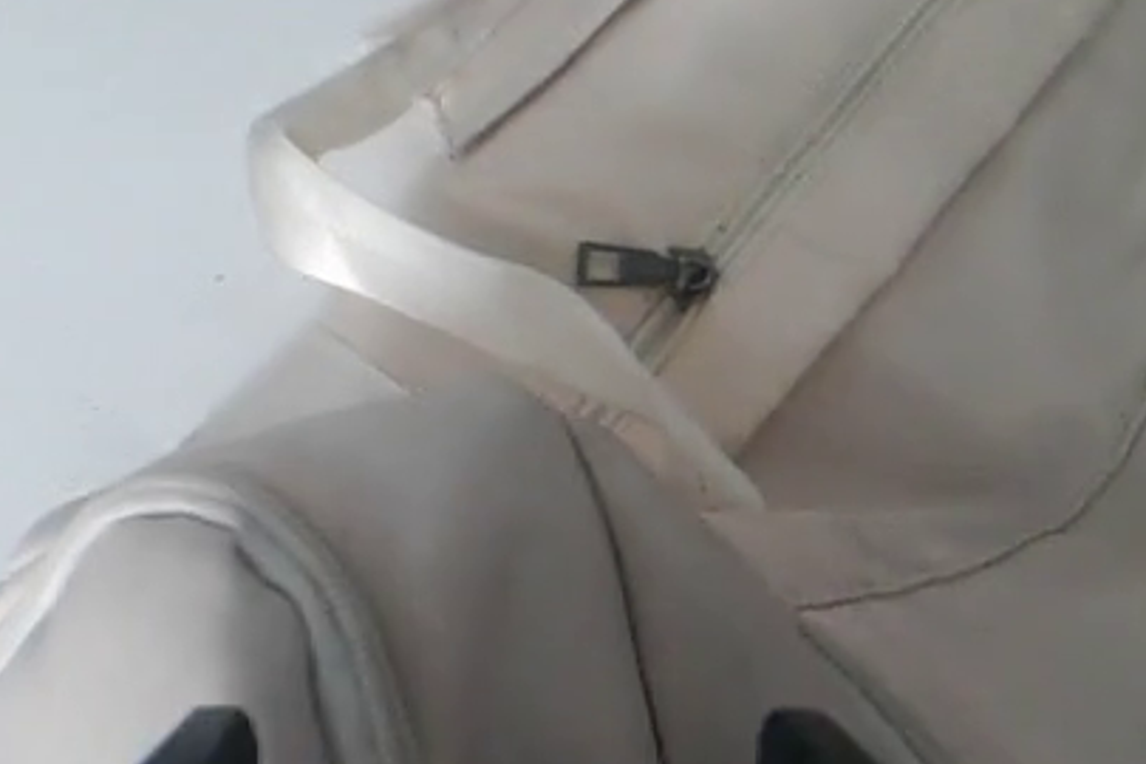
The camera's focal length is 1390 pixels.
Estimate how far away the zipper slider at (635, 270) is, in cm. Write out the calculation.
True size ≈ 3.3 cm
Edges: (579, 261), (713, 283)
Apparent size = √((713 - 579)² + (283 - 261)²) = 136 px
Depth = focal length · true size / apparent size = 1390 · 3.3 / 136 = 33.7 cm
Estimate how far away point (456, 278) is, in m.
0.307
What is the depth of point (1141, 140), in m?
0.313
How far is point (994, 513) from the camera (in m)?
0.299
